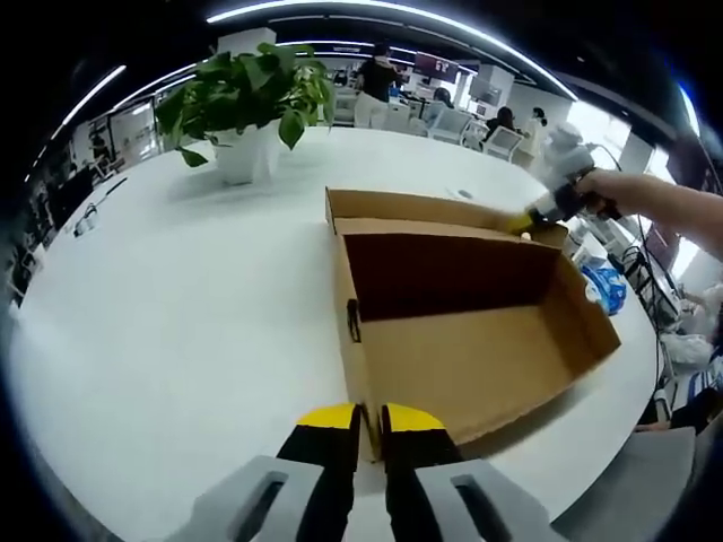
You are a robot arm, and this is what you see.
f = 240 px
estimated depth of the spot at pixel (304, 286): 25.4 cm.
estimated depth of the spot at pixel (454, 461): 6.1 cm.
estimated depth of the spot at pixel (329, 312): 23.8 cm.
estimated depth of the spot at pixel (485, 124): 214.8 cm.
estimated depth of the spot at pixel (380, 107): 201.3 cm.
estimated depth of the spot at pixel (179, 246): 26.5 cm.
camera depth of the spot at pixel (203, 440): 13.4 cm.
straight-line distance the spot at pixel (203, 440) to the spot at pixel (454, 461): 19.7 cm.
